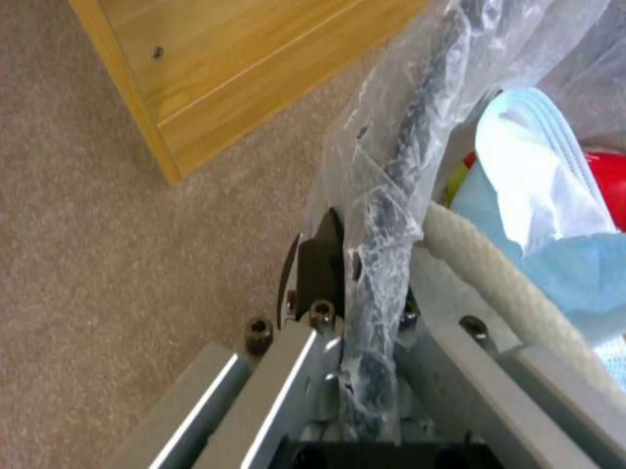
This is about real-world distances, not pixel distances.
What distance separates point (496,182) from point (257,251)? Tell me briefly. Around 29.9 centimeters, point to point.
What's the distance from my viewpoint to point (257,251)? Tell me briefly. Estimated at 38.6 centimeters.
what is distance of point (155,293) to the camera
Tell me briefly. Depth: 36.5 centimeters.
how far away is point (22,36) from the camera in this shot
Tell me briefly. Depth: 44.3 centimeters.
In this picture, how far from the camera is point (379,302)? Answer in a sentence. The depth is 9.5 centimeters.
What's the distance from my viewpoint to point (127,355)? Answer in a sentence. It's roughly 34.5 centimeters from the lens.
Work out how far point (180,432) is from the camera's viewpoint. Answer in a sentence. I'd say 6.7 centimeters.
